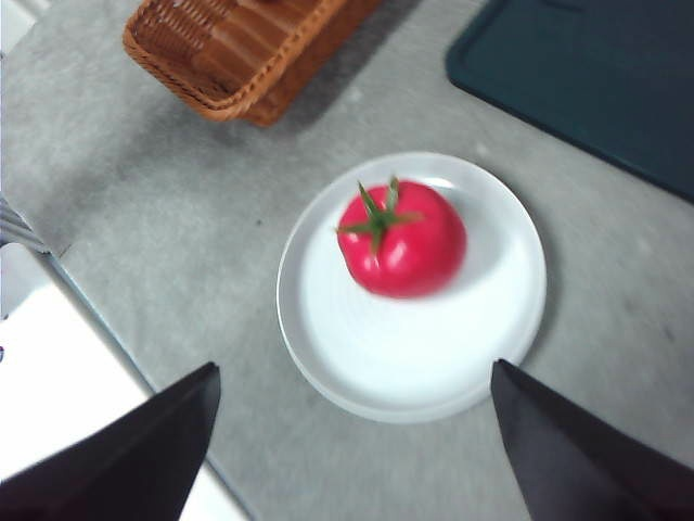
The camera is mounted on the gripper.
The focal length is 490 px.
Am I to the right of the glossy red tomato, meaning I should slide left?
No.
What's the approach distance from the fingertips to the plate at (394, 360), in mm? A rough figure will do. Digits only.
178
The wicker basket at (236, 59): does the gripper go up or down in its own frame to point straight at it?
up
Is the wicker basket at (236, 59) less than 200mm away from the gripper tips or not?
No.
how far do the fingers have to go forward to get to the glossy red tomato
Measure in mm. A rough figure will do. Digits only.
169
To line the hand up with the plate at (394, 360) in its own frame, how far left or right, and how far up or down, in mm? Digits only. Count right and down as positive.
(25, 111)
